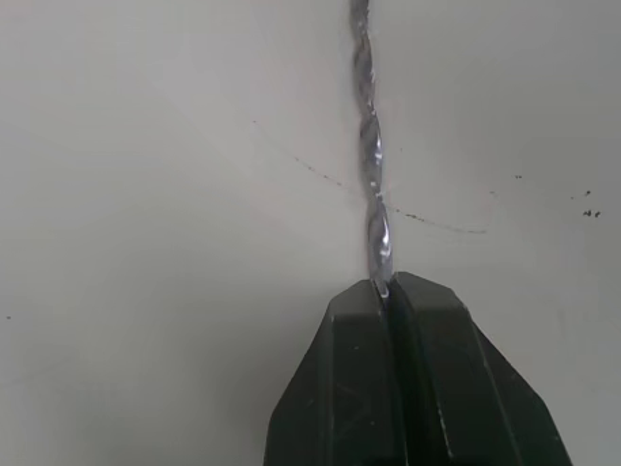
Tell me the distance from the viewpoint to point (527, 185).
around 102 millimetres

Looking at this photo, what's the depth of point (322, 281)?
around 97 millimetres

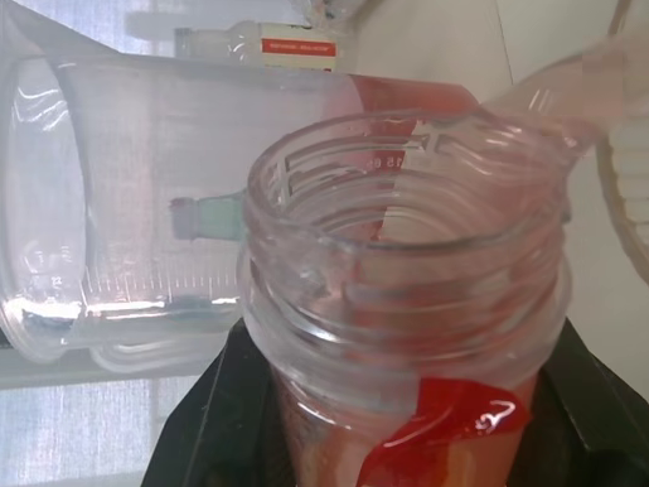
Tell me the distance from the viewpoint to point (24, 389).
around 599 millimetres

Looking at this photo, what's the depth of point (144, 66)?
around 266 millimetres

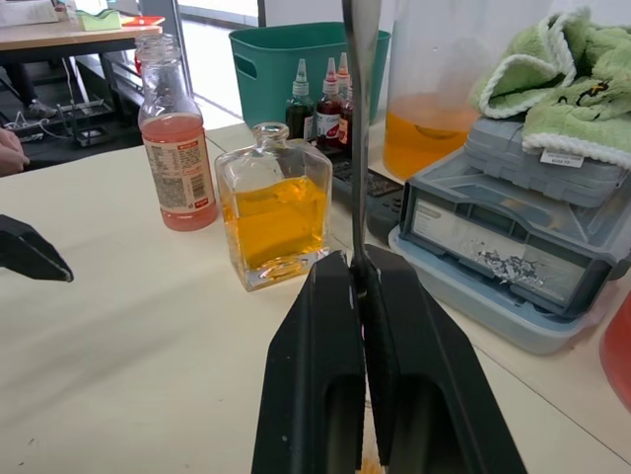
Tell me the distance from the viewpoint to point (592, 321).
around 301 millimetres

Looking at this photo, what's the depth of point (289, 336)?
around 68 millimetres

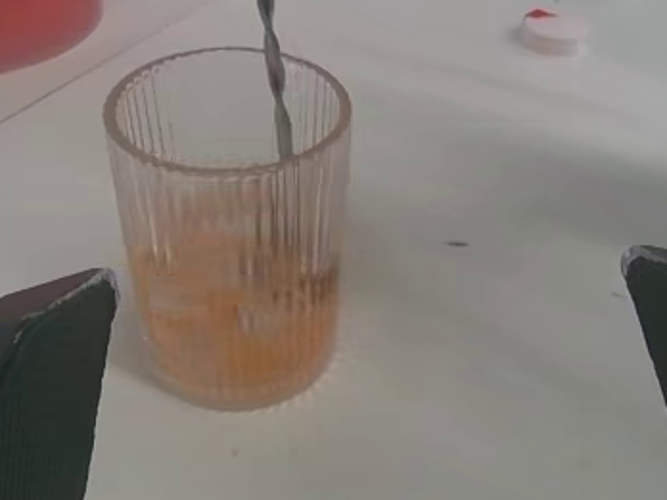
Tell me the distance from the viewpoint to point (426, 46).
around 430 millimetres

Looking at this photo, what's the depth of point (271, 485)?
around 220 millimetres

